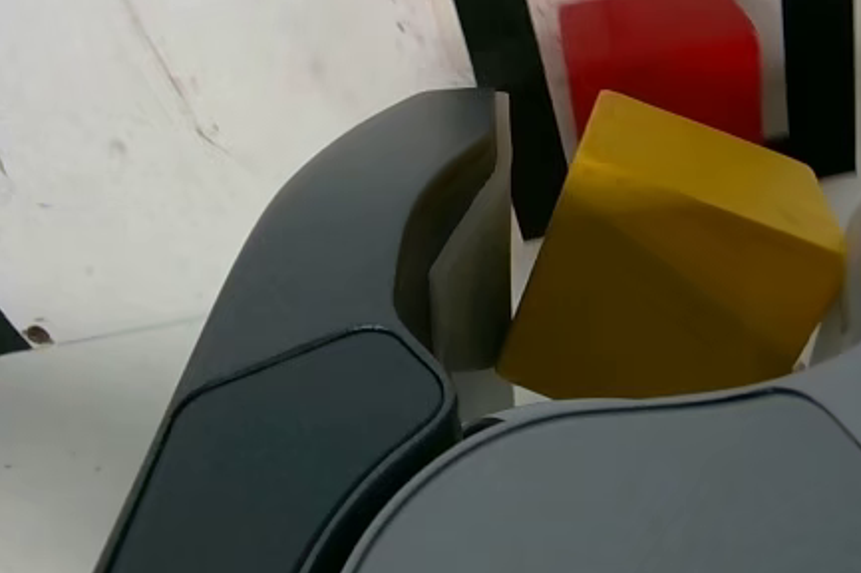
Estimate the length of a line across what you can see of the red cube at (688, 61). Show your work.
Physical size ≈ 3.9 cm
Opposite edges: (566, 65), (759, 59)
Size in pixels = √((759 - 566)² + (65 - 59)²) = 193 px
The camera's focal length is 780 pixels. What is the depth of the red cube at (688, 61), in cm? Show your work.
Depth = focal length × physical size / size in pixels = 780 × 3.9 / 193 = 15.8 cm
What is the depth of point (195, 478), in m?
0.065
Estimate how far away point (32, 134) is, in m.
0.215
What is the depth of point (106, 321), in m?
0.253
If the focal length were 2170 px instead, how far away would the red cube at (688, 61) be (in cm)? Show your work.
Depth = focal length × physical size / size in pixels = 2170 × 3.9 / 193 = 43.8 cm
